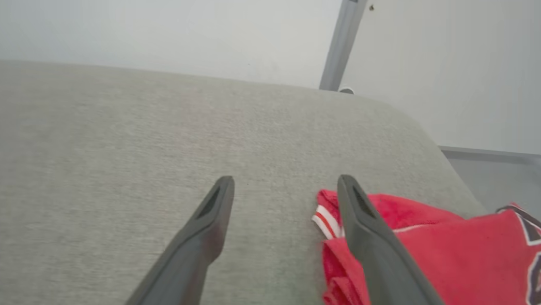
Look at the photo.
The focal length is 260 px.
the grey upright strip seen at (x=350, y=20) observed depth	514 mm
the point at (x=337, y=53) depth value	569 mm
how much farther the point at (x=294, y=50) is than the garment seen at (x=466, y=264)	356 mm
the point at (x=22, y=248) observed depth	163 mm
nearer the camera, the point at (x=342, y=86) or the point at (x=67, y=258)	the point at (x=67, y=258)
